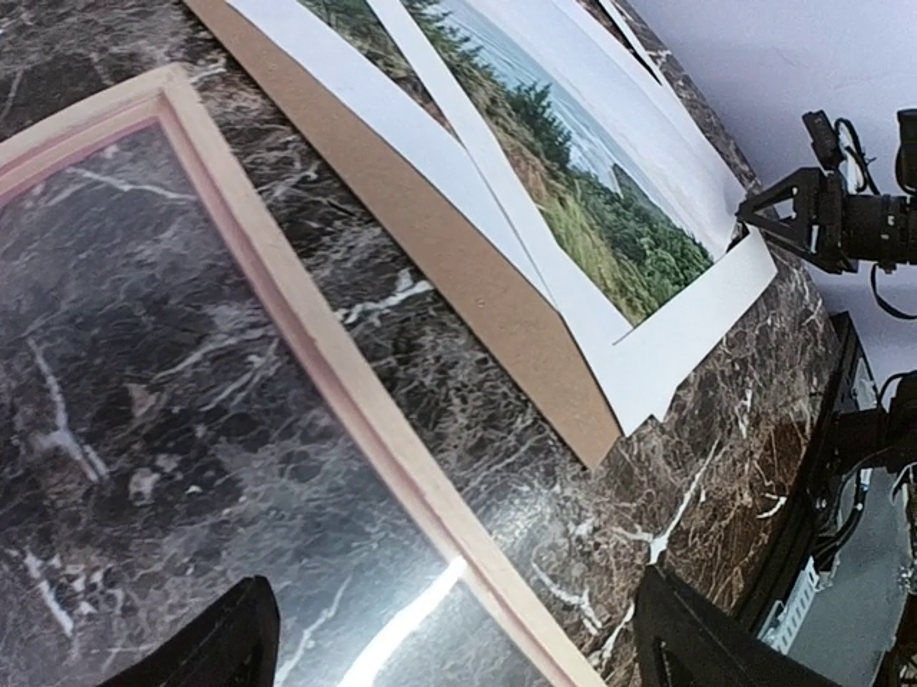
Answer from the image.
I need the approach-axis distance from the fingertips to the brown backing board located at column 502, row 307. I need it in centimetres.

18.4

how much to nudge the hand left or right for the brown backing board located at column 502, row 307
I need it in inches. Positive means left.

-1.0

